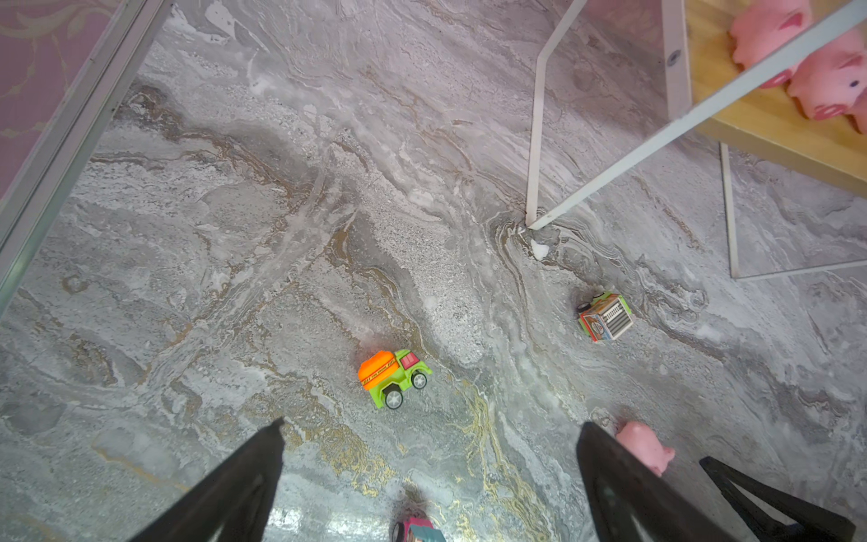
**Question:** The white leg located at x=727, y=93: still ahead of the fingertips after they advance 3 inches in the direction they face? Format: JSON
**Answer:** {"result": true}

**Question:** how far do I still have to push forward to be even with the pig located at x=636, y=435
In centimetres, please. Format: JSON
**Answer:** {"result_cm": 12.5}

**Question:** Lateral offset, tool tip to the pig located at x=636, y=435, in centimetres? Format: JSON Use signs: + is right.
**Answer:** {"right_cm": 19.5}

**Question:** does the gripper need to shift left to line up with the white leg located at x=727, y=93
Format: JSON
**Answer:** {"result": false}

